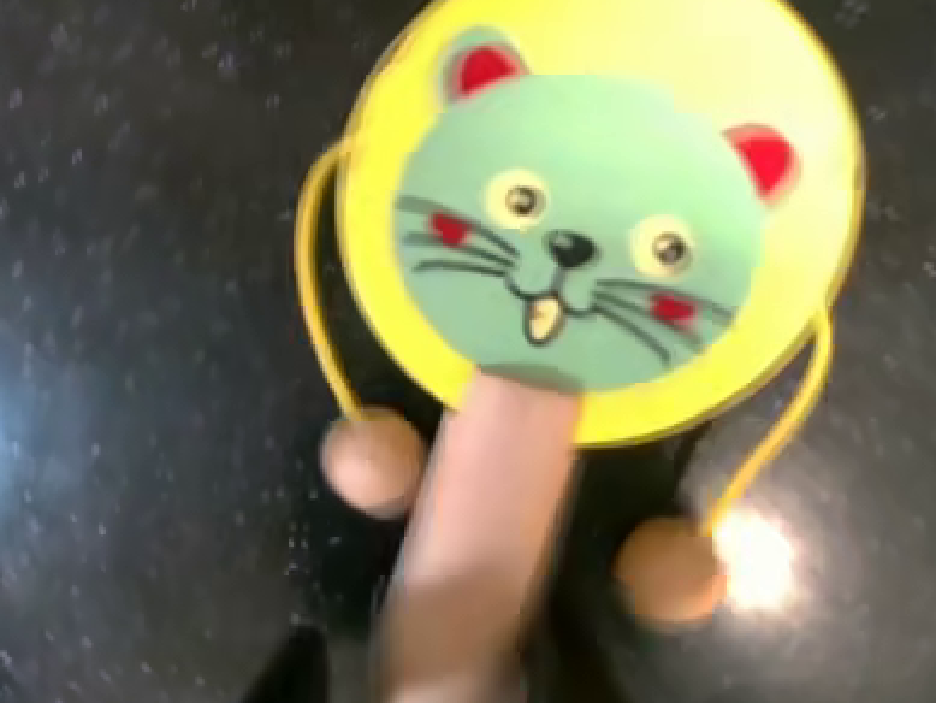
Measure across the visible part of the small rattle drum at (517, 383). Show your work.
True size ≈ 5.3 cm
Edges: (343, 407), (831, 340)
Size in the image = √((831 - 343)² + (407 - 340)²) = 493 px
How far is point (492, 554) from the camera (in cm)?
8.2
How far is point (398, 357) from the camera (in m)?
0.081
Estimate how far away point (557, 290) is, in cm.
7.7
